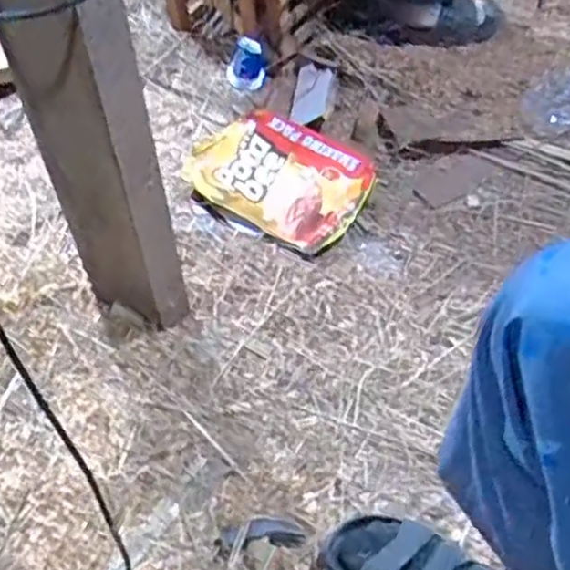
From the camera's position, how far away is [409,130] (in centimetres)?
124.2

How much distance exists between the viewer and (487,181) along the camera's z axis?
1.197 metres

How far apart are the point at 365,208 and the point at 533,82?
459 mm

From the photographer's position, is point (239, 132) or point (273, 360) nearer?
point (273, 360)

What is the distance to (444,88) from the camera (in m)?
1.303

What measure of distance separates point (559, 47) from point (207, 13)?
26.74 inches

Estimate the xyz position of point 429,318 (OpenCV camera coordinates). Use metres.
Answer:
(0.199, 0.046, 1.014)

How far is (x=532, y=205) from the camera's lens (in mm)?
1169

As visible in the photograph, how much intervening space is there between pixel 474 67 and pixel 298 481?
0.878 metres

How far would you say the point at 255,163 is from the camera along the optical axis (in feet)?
3.943

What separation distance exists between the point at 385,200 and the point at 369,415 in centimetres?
38.8

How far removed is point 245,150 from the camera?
1.218m

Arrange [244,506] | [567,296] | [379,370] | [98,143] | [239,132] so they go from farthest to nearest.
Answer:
[239,132], [379,370], [244,506], [98,143], [567,296]

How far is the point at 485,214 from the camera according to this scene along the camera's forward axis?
3.774 feet

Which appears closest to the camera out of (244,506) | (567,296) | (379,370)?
(567,296)

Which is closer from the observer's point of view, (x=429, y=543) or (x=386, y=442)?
(x=429, y=543)

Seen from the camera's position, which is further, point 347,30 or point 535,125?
point 347,30

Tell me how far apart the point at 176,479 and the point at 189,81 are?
2.665ft

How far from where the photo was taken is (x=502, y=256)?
1100 mm

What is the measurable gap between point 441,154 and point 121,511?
2.547 ft

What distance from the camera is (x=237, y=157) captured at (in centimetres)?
120.8

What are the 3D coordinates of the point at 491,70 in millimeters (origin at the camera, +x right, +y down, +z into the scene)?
(384, -400, 1356)

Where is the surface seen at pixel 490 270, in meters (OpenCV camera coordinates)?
(0.302, -0.022, 1.080)
